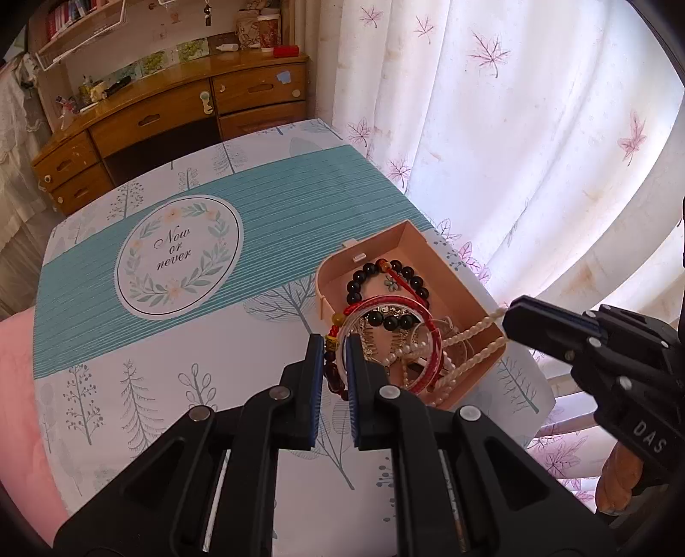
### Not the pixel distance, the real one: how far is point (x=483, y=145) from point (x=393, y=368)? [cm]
34.0 cm.

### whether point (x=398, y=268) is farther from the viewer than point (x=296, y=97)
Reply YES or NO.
NO.

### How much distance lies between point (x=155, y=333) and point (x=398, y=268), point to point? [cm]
28.7 cm.

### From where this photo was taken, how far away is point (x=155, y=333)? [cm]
24.0 cm.

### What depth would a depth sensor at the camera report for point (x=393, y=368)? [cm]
23.6 cm.

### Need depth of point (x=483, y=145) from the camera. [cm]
32.1 cm.

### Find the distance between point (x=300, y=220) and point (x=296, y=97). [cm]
75.7 cm.

